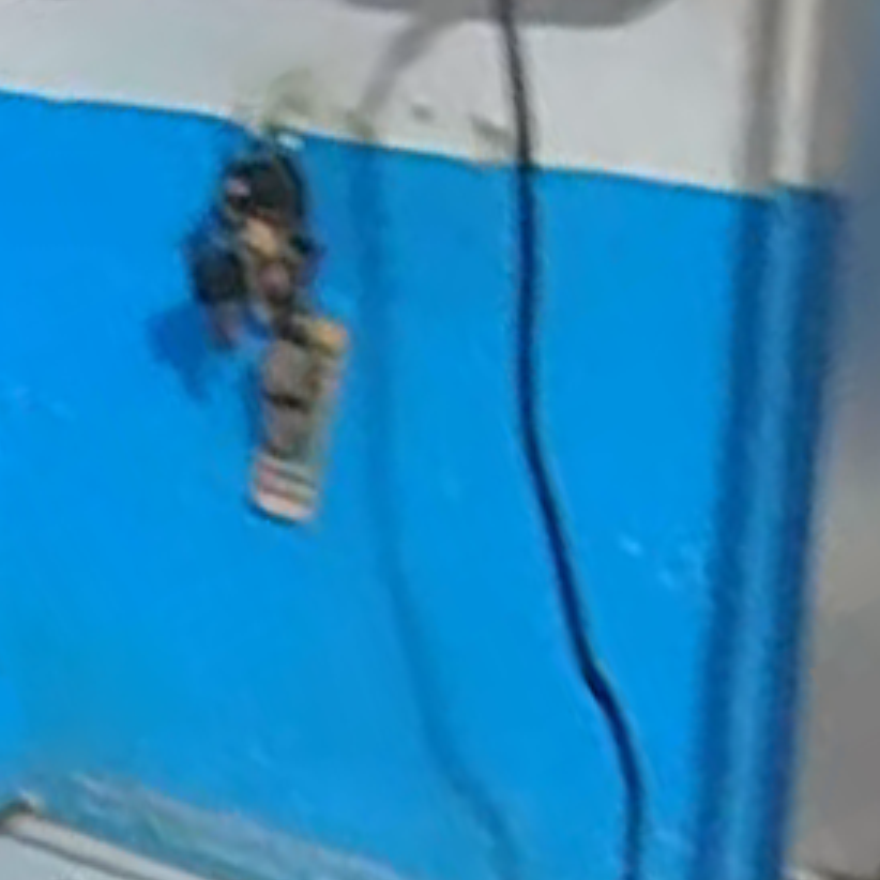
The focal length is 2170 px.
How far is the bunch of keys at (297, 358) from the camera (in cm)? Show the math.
Opposite edges: (225, 161), (318, 505)
True size ≈ 15.3 cm
Size in the image = √((318 − 225)² + (505 − 161)²) = 356 px
Depth = focal length × true size ÷ size in the image = 2170 × 15.3 ÷ 356 = 93.3 cm
